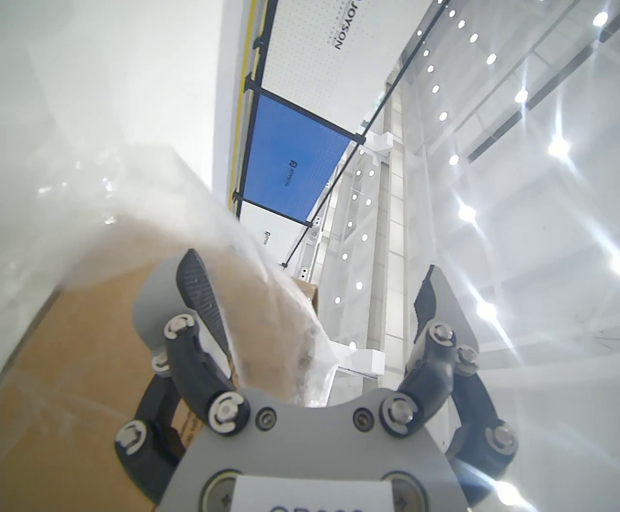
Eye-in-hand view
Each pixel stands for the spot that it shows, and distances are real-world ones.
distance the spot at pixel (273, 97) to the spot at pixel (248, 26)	0.5 metres
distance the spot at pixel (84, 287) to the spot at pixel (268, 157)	2.7 metres
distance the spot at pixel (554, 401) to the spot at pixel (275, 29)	5.1 metres
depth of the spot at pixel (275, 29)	1.6 metres
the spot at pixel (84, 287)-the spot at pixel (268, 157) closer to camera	the spot at pixel (84, 287)
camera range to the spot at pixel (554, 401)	2.7 metres
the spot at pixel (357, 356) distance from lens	5.4 metres
